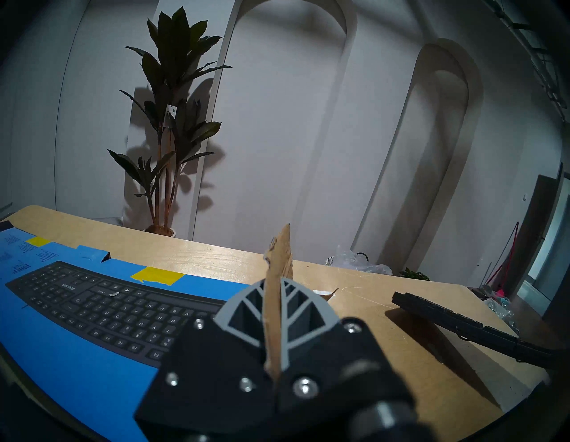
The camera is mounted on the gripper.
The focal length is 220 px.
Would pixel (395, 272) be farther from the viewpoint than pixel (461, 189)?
Yes.
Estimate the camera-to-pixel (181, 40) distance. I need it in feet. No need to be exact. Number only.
3
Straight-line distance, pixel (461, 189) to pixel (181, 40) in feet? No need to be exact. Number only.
8
